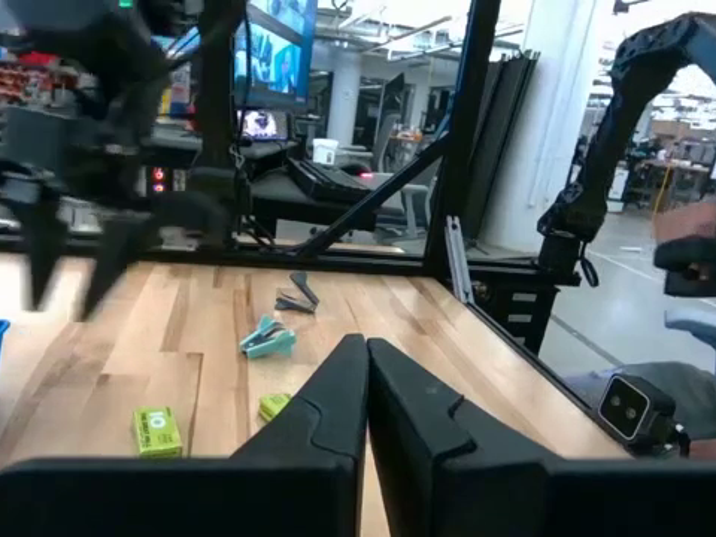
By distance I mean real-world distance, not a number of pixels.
### dist the spot at (102, 330) to the spot at (422, 473)? Use a full sentence.
Measured in 3D, the distance from the spot at (102, 330) to the spot at (422, 473) is 50.9 centimeters.

### Which object lies further away from the lens, the spot at (73, 439) or the spot at (102, 330)? Use a full sentence.
For the spot at (73, 439) versus the spot at (102, 330), the deeper object is the spot at (102, 330).

### What is the distance between the camera and the spot at (223, 378)? Use a full sentence.
Measured from the camera, the spot at (223, 378) is 44.8 centimeters away.

